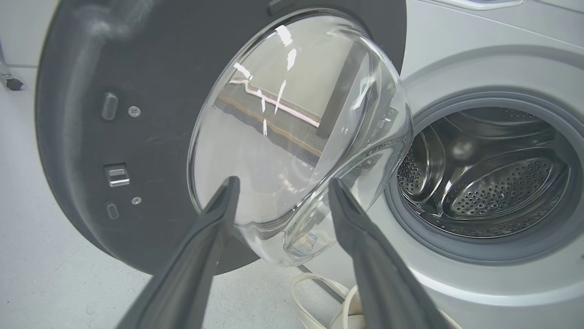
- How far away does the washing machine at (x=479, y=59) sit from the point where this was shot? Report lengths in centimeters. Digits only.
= 35.2
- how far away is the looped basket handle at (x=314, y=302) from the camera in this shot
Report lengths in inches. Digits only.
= 24.9
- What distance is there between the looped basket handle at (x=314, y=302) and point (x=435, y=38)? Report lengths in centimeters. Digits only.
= 68.9
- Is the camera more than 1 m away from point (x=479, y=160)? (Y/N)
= N
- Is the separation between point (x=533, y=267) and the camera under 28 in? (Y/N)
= Y
